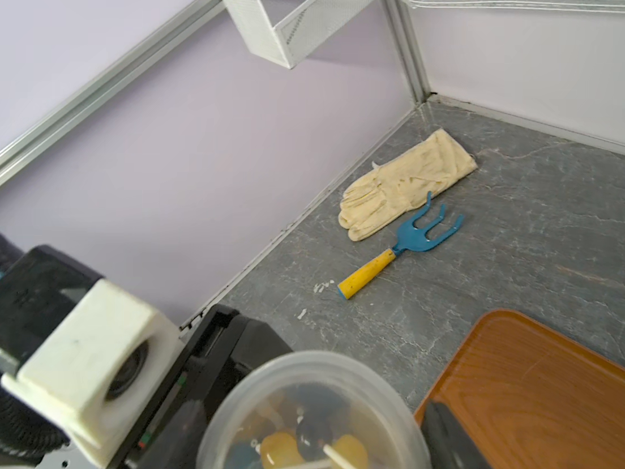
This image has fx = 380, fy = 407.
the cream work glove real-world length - 24.7 centimeters.
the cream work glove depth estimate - 67.0 centimeters.
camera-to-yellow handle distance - 58.8 centimeters.
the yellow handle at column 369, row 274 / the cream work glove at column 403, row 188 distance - 16.8 centimeters.
